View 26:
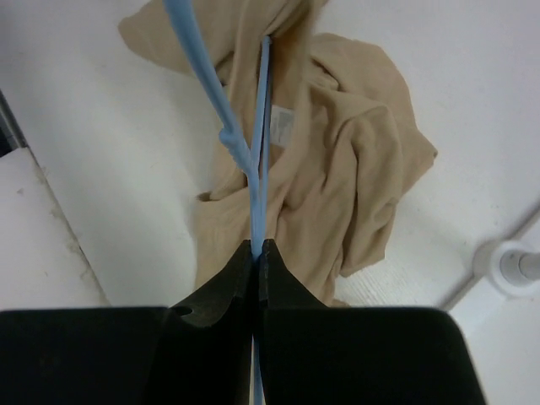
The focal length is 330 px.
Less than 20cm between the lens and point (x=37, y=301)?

no

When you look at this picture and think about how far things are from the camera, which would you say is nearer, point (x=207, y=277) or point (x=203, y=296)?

point (x=203, y=296)

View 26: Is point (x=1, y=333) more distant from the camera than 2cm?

yes

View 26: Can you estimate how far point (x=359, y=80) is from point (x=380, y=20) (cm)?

12.0cm

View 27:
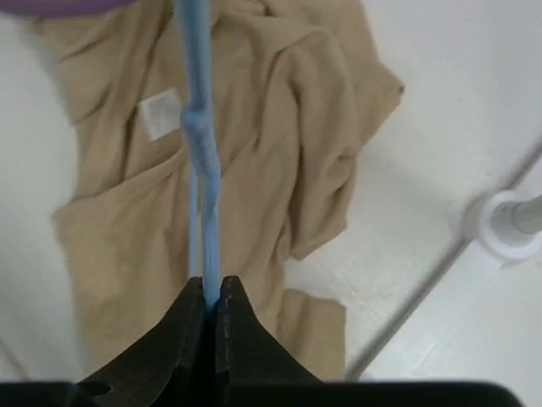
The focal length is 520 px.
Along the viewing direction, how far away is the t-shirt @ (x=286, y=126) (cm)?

39.8cm

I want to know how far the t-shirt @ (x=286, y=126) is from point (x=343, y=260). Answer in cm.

11.7cm

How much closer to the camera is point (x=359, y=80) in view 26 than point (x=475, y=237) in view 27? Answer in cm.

6.1cm

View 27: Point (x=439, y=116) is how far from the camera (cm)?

46.2cm

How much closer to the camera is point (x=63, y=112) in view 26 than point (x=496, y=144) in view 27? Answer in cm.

8.1cm

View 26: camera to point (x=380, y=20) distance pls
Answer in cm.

41.6cm

